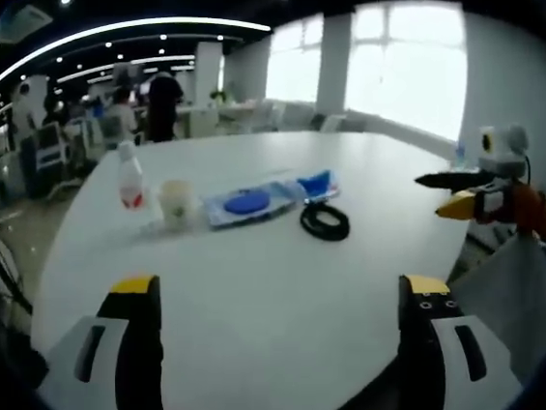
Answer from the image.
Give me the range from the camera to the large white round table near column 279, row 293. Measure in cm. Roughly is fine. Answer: 27 centimeters
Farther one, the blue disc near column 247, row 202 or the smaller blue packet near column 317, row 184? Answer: The smaller blue packet
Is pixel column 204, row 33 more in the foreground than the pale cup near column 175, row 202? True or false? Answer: False
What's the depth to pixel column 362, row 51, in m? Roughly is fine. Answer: 2.06 meters
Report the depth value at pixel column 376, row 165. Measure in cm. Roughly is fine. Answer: 84 centimeters
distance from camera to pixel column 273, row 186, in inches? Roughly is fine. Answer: 20 inches
